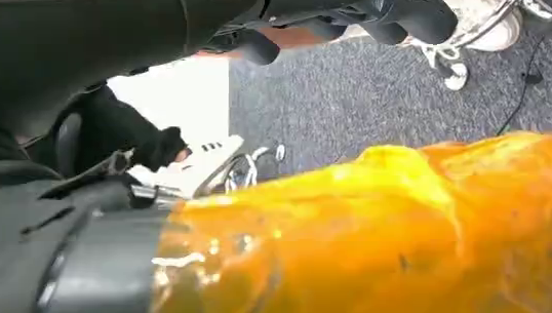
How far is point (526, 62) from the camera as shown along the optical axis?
490 mm

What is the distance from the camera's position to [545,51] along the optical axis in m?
0.474

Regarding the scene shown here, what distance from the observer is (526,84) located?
1.600 feet

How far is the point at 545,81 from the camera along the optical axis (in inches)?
18.43
